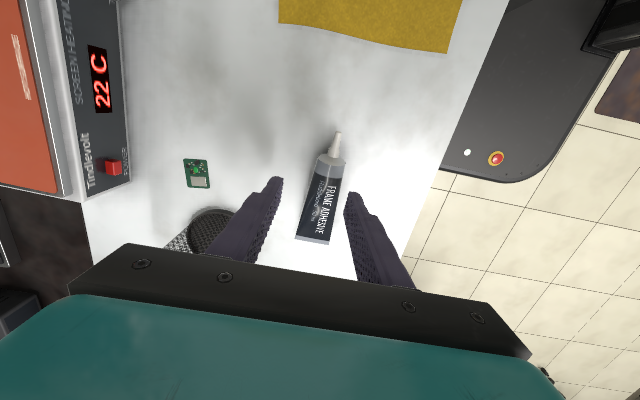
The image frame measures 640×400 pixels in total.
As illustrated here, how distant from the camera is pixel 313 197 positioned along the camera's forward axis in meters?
0.251

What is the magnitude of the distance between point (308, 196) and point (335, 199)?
3.1 centimetres

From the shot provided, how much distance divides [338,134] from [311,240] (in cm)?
13.7

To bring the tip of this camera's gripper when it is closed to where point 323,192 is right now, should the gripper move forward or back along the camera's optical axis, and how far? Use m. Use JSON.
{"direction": "forward", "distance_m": 0.036}

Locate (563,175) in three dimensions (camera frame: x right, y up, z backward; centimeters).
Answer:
(110.4, 11.1, -102.6)

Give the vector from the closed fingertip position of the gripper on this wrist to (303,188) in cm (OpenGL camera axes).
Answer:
(-1.4, 1.0, -5.5)

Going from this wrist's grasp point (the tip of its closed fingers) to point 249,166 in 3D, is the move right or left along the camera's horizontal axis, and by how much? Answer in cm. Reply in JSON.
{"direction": "left", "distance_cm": 7.4}

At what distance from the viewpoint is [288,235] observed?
0.944 feet

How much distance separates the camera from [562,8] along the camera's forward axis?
22.88 inches

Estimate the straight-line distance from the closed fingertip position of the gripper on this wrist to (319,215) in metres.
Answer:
0.060

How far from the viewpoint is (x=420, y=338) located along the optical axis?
0.208ft

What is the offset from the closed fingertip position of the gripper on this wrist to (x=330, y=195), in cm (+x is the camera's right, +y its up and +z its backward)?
(1.7, 0.2, -4.0)

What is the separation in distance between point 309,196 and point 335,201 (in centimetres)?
3.0

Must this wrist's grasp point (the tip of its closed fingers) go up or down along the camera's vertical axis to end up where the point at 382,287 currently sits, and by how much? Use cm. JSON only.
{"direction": "down", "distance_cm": 3.4}

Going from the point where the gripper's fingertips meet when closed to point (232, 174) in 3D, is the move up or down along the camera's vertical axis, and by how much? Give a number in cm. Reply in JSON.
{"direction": "up", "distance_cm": 2.6}

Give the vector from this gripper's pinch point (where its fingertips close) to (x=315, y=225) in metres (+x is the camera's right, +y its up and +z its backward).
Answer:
(0.000, -0.034, -0.066)

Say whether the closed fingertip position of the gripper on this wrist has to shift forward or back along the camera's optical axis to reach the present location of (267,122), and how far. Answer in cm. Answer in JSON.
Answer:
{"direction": "forward", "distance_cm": 2.8}

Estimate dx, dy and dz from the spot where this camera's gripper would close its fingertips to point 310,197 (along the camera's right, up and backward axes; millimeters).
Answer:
(-5, -1, -45)

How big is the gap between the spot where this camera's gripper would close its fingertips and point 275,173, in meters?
0.072

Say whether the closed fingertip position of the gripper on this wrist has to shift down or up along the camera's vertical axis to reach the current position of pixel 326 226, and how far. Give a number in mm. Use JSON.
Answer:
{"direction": "down", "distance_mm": 36}
